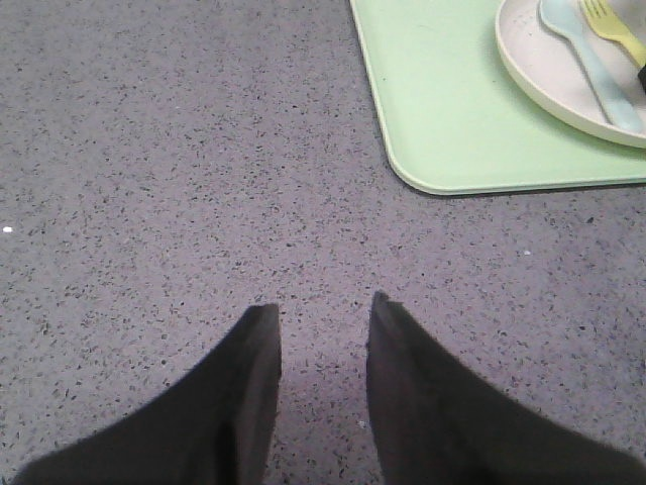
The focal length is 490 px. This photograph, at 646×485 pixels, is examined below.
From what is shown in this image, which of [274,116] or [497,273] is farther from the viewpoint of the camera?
[274,116]

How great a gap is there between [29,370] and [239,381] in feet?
0.72

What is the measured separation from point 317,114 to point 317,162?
45 millimetres

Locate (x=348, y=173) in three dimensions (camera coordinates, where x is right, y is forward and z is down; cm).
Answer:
(1.7, 32.8, -3.1)

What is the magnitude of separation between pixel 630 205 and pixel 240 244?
25.2 cm

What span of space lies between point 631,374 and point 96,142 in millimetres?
347

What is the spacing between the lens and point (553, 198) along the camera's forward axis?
0.33 meters

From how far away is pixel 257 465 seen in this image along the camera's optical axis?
0.306 ft

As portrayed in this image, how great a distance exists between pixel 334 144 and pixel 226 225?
9.6cm

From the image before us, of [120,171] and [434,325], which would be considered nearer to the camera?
[434,325]

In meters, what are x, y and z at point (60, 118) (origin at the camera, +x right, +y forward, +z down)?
(-0.181, 0.342, -0.069)

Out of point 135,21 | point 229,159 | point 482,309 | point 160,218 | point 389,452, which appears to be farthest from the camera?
point 135,21

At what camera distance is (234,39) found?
399 millimetres

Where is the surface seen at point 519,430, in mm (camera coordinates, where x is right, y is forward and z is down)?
(26, 66, 28)

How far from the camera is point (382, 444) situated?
4.06 inches

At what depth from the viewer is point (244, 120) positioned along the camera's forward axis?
1.149ft

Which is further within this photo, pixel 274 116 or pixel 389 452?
pixel 274 116

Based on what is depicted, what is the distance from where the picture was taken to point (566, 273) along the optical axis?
295 mm

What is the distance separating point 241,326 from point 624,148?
34.4cm

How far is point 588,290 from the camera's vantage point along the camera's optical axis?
289mm

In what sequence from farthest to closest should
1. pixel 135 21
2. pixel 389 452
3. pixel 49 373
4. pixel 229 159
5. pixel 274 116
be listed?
1. pixel 135 21
2. pixel 274 116
3. pixel 229 159
4. pixel 49 373
5. pixel 389 452

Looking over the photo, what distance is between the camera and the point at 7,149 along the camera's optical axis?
1.067 feet

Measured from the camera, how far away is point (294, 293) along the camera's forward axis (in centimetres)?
27.8
